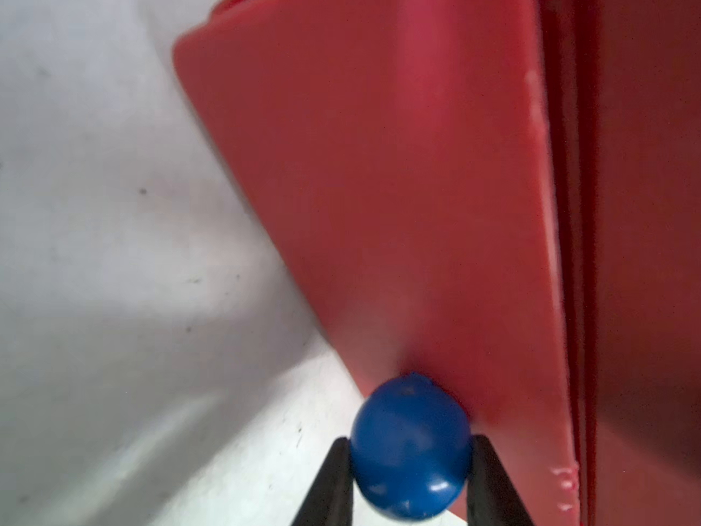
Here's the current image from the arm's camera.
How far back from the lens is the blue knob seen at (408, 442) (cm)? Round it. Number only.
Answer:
8
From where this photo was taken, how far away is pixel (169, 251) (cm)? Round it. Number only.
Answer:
8
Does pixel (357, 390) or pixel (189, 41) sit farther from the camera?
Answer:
pixel (357, 390)
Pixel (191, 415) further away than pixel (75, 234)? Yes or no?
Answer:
Yes.
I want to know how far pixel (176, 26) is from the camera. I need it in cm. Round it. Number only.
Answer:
7
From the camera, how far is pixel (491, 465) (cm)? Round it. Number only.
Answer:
8
